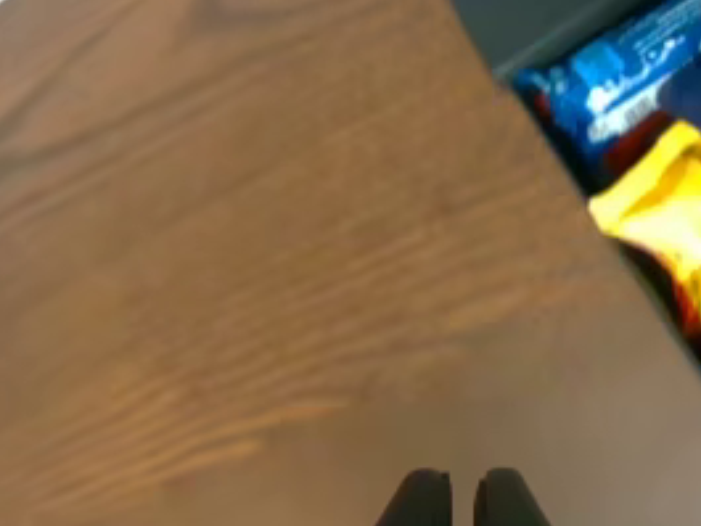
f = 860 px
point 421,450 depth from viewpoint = 0.469 metres
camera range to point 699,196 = 0.328 metres
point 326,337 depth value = 0.498 metres
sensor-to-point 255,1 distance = 0.527 metres
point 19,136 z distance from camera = 0.611 metres
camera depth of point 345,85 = 0.497 metres
